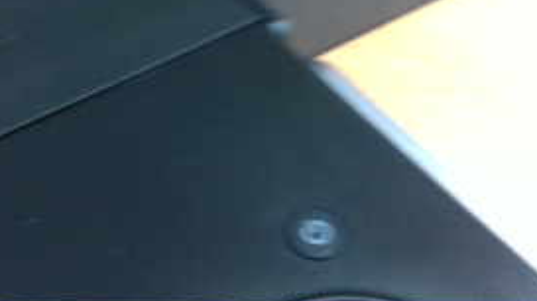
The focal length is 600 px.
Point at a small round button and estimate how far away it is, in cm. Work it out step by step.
Position in the image: (315, 235)
Edges: (286, 234), (345, 234)
Apparent size = 345 - 286 = 59 px
Actual size ~ 1.2 cm
Distance from the camera = focal length * actual size / apparent size = 600 * 1.2 / 59 = 12.2 cm
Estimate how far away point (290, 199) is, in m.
0.13
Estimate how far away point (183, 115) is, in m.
0.15
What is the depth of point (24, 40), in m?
0.17
